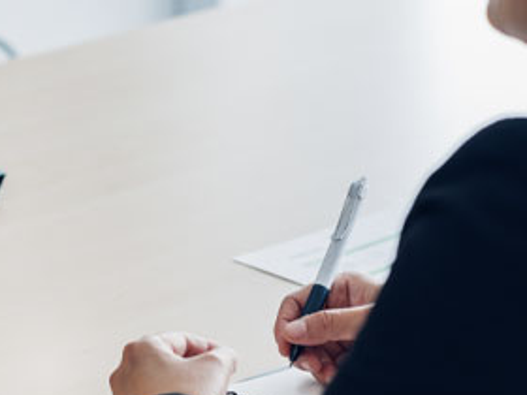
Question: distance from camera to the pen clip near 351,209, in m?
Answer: 1.402 metres

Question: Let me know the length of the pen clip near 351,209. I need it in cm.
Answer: 4.6 centimetres

